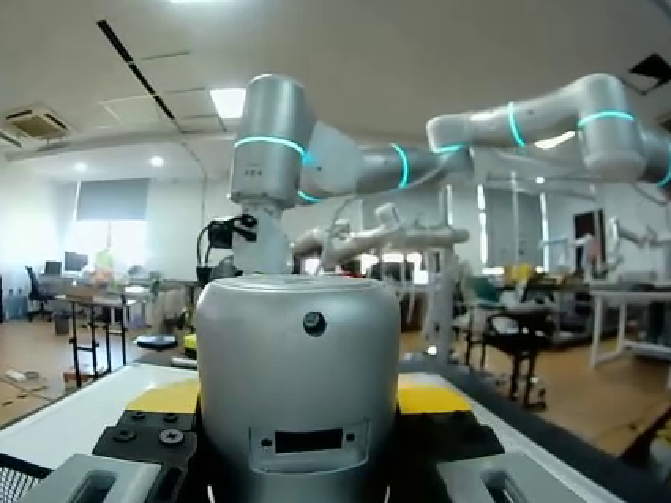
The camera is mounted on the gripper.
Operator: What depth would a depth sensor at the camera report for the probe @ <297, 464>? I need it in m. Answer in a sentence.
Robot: Measured from the camera, the probe @ <297, 464> is 0.07 m away.
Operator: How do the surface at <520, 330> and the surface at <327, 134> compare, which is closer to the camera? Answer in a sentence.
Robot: Of the surface at <520, 330> and the surface at <327, 134>, the shallower in depth is the surface at <327, 134>.
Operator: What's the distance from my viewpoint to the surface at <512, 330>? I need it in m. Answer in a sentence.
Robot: The camera sees the surface at <512, 330> at a depth of 2.23 m.
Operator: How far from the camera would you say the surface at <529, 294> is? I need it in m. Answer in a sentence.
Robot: In camera coordinates, the surface at <529, 294> has a depth of 2.37 m.
